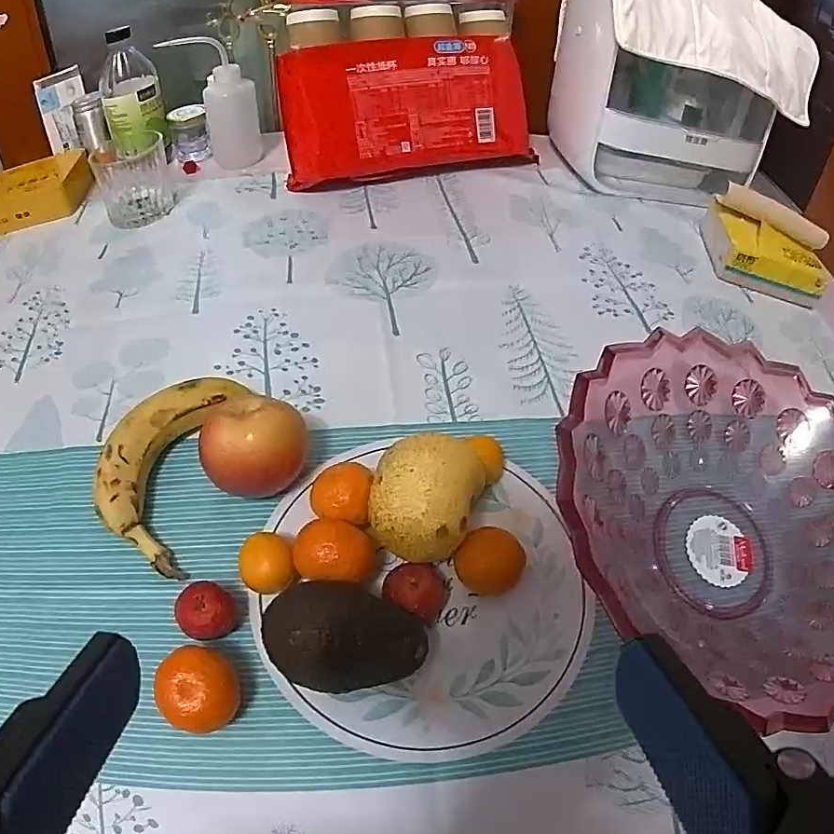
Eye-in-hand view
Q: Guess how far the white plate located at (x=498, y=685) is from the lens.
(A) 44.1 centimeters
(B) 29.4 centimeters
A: B
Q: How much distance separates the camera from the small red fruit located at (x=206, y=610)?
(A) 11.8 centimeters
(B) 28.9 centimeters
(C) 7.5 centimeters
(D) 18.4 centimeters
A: B
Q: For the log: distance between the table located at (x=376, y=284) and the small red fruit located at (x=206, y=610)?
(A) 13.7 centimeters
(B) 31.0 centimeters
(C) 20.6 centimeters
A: B
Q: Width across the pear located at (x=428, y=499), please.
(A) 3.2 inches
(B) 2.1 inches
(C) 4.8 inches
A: B
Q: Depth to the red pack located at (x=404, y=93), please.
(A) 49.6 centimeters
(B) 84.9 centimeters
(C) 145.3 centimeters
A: A
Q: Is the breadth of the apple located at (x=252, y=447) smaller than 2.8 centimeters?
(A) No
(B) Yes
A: A
